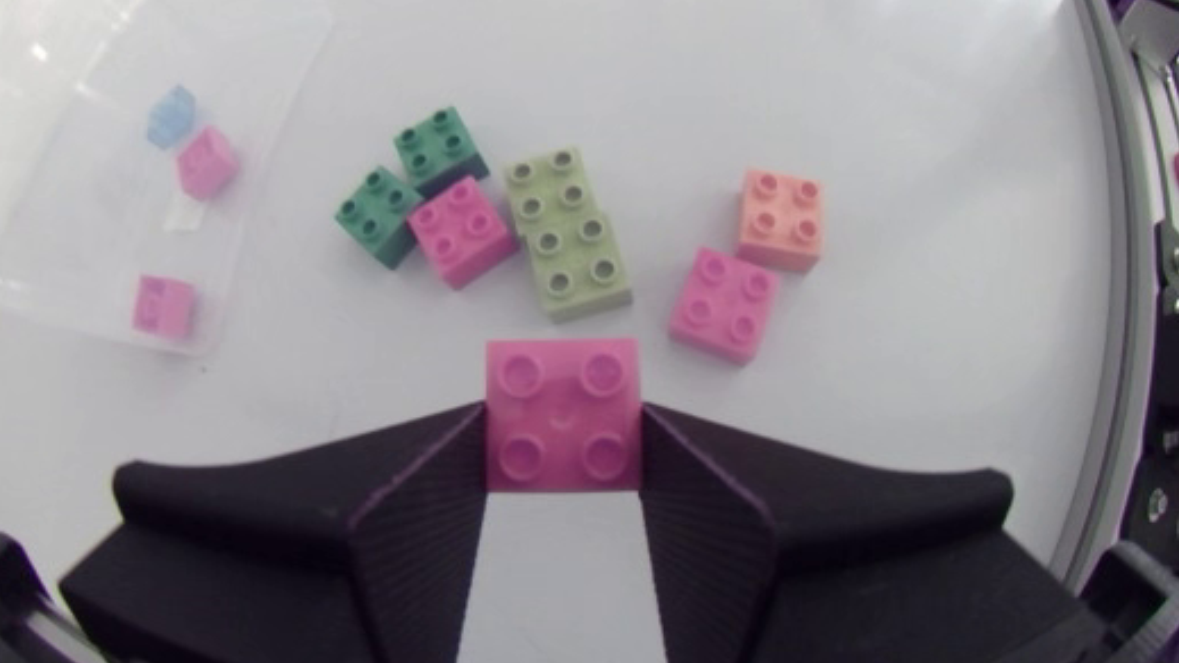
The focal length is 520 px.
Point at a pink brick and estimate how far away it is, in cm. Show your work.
Location: (564, 412)
Endpoints: (563, 339), (563, 491)
Apparent size = 491 − 339 = 152 px
Physical size ≈ 2.9 cm
Depth = focal length × physical size / apparent size = 520 × 2.9 / 152 = 9.9 cm
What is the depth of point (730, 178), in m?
0.20
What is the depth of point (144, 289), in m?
0.20
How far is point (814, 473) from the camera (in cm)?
5.6
